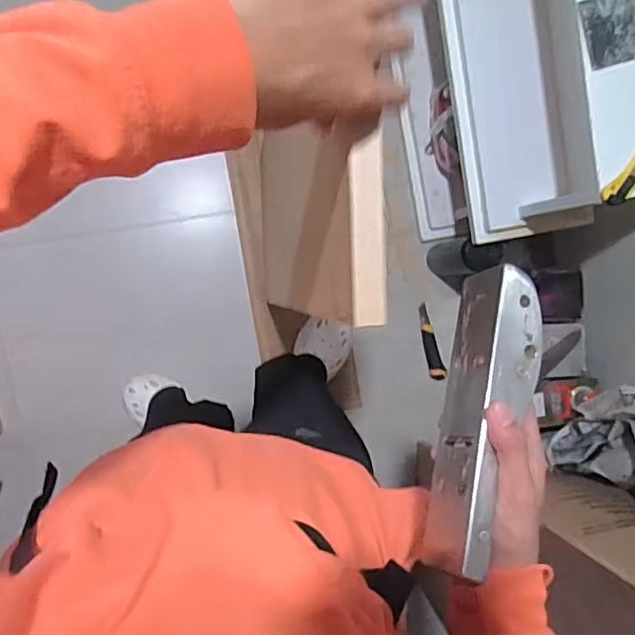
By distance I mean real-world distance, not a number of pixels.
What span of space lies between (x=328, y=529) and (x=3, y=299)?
1.04 metres

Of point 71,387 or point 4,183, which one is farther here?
point 71,387

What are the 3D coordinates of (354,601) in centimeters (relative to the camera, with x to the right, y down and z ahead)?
(2.3, 17.3, 36.5)

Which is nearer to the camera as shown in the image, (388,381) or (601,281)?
(601,281)

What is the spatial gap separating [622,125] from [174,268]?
916mm

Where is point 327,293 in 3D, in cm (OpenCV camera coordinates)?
(2.2, -5.3, 129.5)

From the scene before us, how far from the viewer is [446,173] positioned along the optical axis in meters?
1.31

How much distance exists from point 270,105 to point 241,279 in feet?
3.48

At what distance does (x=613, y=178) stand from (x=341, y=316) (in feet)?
1.99

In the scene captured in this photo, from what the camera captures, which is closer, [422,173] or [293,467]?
[293,467]

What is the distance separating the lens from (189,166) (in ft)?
4.28

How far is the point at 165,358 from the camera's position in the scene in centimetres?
135.2

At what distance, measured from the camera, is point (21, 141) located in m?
0.21

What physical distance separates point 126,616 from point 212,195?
1107 mm

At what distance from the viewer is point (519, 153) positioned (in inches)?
43.11

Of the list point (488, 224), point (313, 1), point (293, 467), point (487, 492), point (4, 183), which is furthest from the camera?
point (488, 224)

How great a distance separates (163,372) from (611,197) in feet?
3.15

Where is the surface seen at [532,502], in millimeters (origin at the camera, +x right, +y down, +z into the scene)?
(132, 113, 366)

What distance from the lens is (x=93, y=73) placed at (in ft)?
0.71

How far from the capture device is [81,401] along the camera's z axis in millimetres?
1329

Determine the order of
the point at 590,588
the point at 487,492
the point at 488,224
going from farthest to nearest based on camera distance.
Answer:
the point at 488,224
the point at 590,588
the point at 487,492

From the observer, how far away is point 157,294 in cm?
134.9

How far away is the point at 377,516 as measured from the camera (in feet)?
1.74
